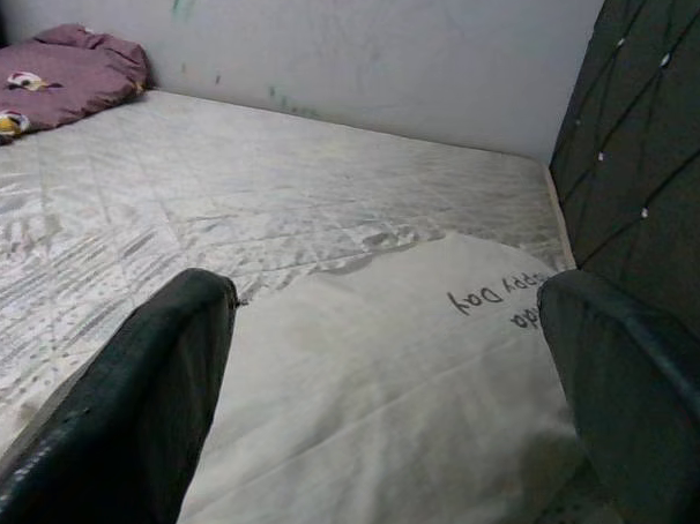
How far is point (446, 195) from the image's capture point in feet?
3.400

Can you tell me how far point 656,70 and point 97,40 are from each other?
4.986 feet

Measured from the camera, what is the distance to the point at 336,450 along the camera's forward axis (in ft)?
1.026

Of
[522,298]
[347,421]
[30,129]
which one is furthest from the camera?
[30,129]

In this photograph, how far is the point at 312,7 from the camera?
1.281 meters

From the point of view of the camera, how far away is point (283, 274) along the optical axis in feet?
2.442

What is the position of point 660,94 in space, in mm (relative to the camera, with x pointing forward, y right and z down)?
(650, 433, -235)

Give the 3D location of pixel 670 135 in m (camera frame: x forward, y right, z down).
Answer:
(0.591, 0.406, -0.160)

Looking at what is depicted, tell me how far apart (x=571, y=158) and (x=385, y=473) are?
94.0 centimetres

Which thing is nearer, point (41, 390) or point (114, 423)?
point (114, 423)

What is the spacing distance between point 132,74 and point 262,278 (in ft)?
3.455

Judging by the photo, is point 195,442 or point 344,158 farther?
point 344,158

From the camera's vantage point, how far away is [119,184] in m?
0.943

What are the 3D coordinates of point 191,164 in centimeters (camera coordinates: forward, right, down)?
(105.4, -35.6, -21.9)

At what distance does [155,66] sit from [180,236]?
0.970 metres

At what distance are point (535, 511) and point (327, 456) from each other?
180 millimetres

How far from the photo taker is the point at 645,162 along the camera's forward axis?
64.8cm

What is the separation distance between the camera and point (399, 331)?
40.1cm

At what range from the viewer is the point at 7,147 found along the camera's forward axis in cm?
104.1

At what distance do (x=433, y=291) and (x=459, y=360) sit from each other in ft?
0.289

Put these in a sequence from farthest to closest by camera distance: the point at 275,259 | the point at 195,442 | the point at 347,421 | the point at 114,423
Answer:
1. the point at 275,259
2. the point at 347,421
3. the point at 195,442
4. the point at 114,423

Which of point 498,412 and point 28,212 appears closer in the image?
point 498,412

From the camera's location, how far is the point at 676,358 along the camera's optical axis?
0.066 meters
